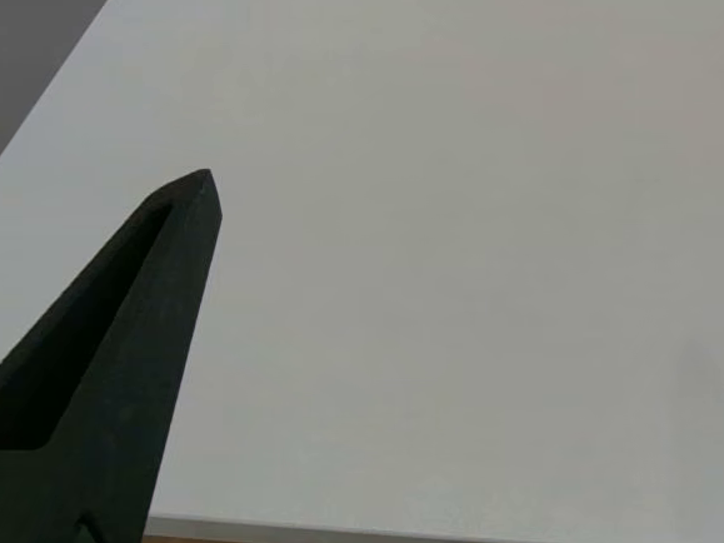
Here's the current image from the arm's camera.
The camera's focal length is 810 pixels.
How far into the scene is the spot at pixel column 306, row 423, counting from the camera (inches)? Roughly is fine. Digits only.
Answer:
12
Could you figure out which of the spot at pixel column 75, row 109 and the spot at pixel column 394, row 506 is farther away?
Answer:
spot at pixel column 75, row 109
distance from camera to the spot at pixel column 577, row 193 (inches)? Roughly is fine. Digits only.
Answer:
15
How far does the spot at pixel column 640, row 230 lie from the point of view of this shot (inches)? Roughly is fine. Digits only.
Answer:
14
